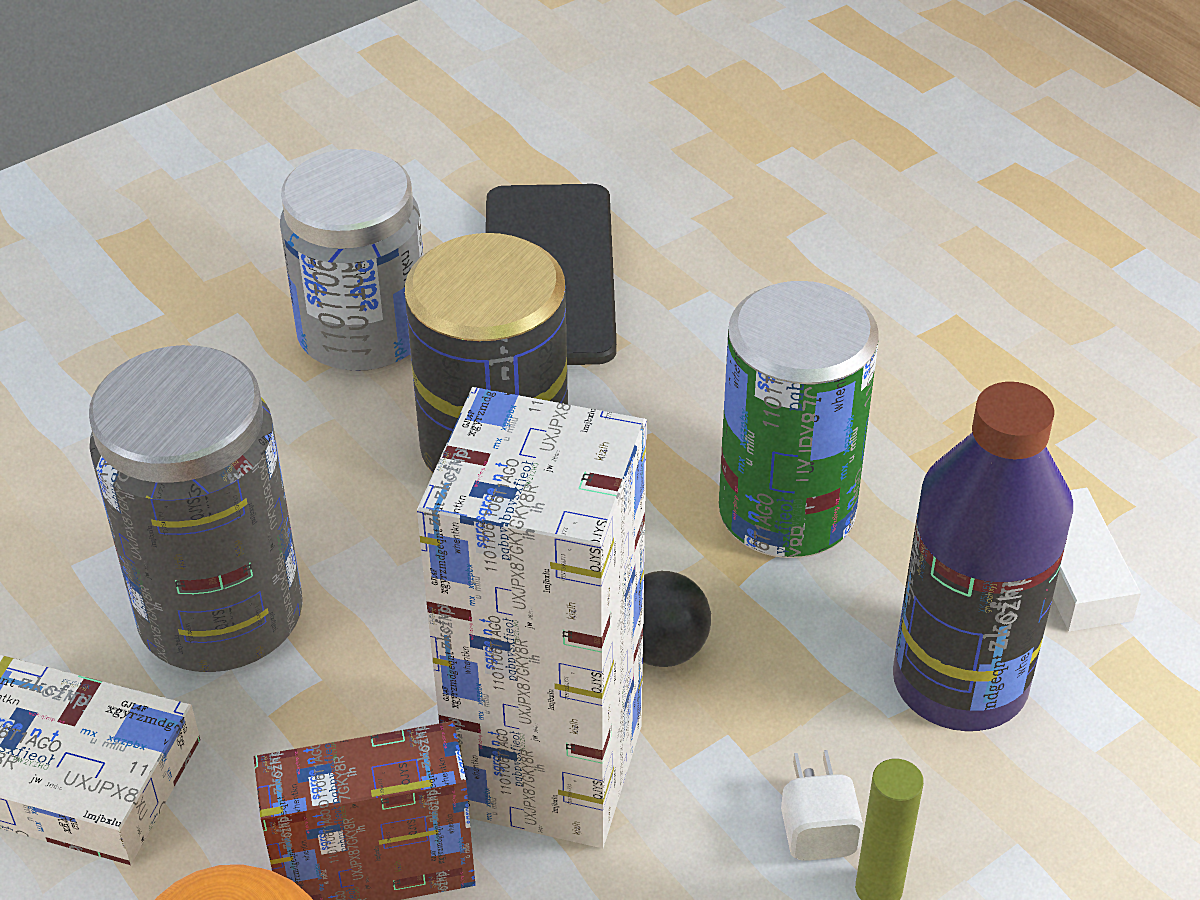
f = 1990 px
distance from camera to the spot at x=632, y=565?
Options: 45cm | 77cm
77cm
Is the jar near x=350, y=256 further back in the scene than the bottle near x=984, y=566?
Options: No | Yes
Yes
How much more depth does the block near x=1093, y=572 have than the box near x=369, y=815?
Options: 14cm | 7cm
14cm
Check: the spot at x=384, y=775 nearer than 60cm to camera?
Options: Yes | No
No
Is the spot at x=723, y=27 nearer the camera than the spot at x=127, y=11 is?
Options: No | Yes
Yes
